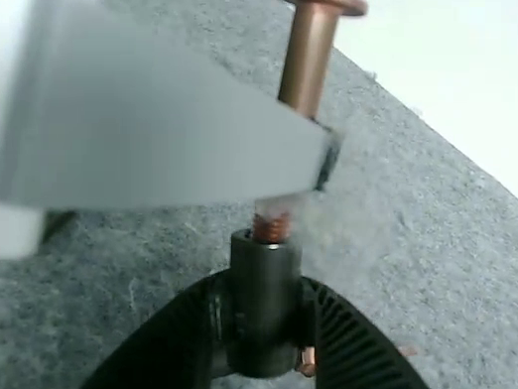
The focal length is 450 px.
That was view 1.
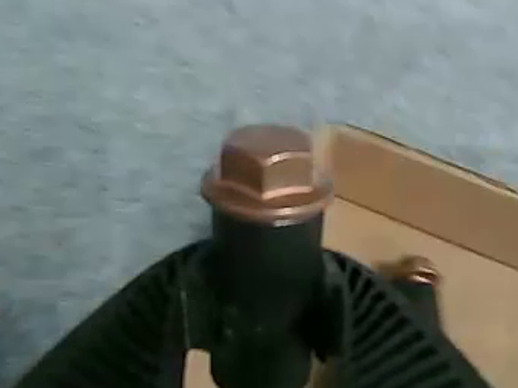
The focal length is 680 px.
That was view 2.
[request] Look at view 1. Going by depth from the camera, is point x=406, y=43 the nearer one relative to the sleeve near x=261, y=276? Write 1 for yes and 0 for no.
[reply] 0
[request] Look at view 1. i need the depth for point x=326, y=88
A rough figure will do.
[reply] Approximately 0.42 m.
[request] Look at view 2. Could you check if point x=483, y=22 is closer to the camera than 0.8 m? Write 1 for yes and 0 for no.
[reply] 1
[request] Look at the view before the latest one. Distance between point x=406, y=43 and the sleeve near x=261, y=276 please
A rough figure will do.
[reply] Looks like 0.41 m.
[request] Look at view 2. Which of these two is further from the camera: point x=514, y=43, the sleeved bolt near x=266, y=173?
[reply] Point x=514, y=43 is farther.
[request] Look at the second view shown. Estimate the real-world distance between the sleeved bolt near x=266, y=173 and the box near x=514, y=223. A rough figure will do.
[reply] Looks like 0.20 m.
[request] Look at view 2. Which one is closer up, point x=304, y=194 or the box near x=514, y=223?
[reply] It's point x=304, y=194.
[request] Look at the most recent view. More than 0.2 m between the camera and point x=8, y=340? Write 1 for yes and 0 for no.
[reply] 1
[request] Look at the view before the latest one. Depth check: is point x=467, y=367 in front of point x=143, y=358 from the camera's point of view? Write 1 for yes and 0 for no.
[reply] 0
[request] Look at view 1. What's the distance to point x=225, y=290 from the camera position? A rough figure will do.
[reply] 0.12 m, roughly.
